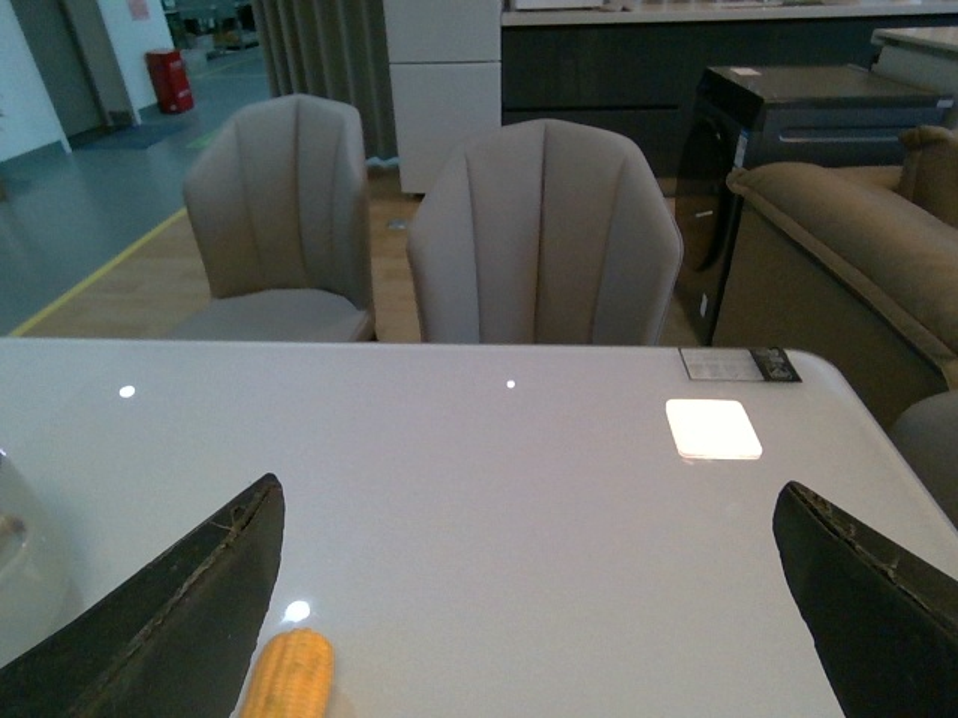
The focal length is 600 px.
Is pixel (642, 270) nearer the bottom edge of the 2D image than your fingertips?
No.

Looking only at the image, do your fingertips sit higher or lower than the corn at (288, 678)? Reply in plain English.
In the image, the fingertips appear higher than the corn at (288, 678).

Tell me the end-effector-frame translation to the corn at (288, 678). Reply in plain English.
12.9cm to the left, 28.6cm down and 14.7cm forward, relative to the hand.

